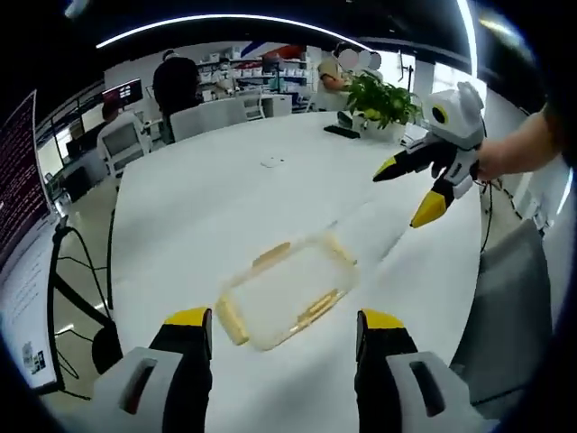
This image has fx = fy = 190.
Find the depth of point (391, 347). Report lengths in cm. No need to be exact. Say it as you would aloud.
six centimetres
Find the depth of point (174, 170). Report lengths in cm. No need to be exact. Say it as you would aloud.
fifty-four centimetres
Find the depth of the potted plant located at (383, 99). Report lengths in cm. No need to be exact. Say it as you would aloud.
sixty-one centimetres
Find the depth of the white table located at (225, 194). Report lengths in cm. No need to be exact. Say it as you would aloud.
forty-one centimetres
